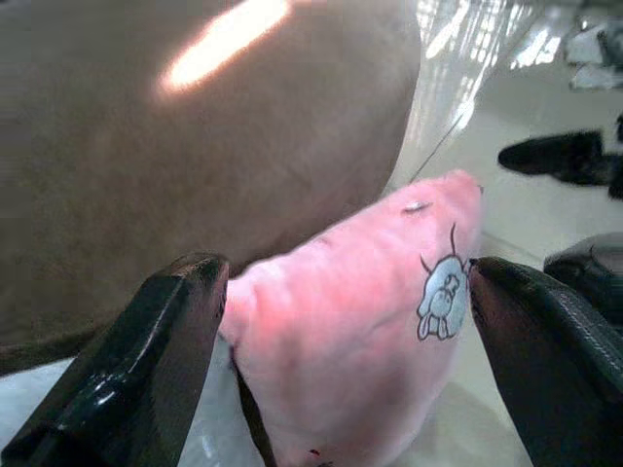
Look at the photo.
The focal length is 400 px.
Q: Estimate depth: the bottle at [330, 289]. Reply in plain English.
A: I can't see the bottle here.
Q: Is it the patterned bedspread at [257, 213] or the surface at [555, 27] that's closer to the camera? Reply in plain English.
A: I can't spot any patterned bedspread.
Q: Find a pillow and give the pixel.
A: [341, 331]
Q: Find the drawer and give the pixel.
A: I can't find the drawer in this picture.
